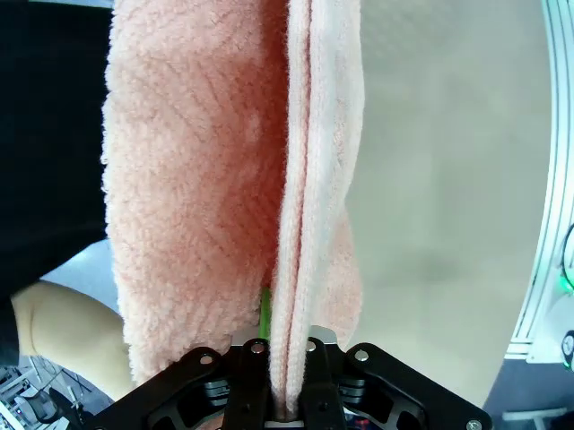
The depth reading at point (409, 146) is 44 centimetres.
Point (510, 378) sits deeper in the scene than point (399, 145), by 87 centimetres.
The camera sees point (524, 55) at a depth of 35 centimetres.
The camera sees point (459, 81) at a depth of 40 centimetres.
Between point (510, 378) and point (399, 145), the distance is 167 centimetres.
